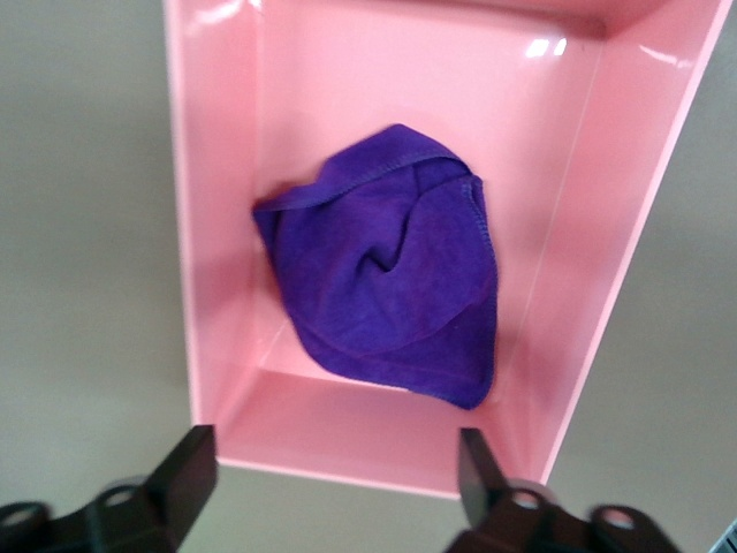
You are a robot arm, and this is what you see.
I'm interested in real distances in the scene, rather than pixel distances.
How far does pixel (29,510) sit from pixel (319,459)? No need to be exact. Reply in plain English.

~234mm

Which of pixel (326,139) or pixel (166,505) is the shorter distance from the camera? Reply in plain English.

Closer: pixel (166,505)

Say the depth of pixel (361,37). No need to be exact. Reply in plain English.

I'd estimate 288mm.

